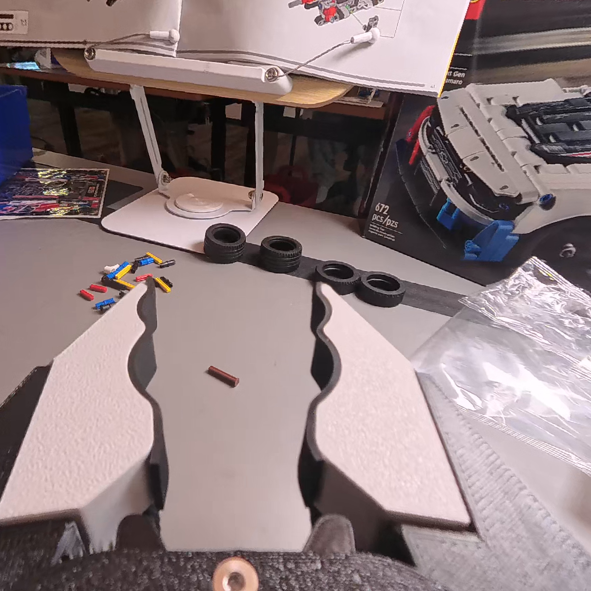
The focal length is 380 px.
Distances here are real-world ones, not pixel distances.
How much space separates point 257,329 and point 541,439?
194mm

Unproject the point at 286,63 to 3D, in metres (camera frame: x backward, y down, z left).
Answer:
(-0.350, -0.204, 0.013)

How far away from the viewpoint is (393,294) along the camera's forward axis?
1.178ft

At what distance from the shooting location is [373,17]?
0.350m

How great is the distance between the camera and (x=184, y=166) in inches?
84.15

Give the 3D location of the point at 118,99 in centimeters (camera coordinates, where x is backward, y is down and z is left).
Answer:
(-177.4, -94.5, 87.1)

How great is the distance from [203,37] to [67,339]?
29.9 cm

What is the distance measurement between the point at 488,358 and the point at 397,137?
25.3 centimetres

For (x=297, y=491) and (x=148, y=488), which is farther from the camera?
(x=297, y=491)

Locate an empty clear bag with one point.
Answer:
[567, 380]

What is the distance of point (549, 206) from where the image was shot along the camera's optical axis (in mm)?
372

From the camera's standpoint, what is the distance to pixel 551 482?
23.6cm

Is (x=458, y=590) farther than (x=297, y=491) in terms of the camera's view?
No

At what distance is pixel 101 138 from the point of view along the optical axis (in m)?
2.952

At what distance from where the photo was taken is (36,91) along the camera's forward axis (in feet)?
6.084

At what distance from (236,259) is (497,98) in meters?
0.268

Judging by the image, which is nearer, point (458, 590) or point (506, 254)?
point (458, 590)

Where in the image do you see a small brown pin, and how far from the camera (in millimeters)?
(223, 376), 252 millimeters

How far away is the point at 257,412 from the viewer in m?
0.236
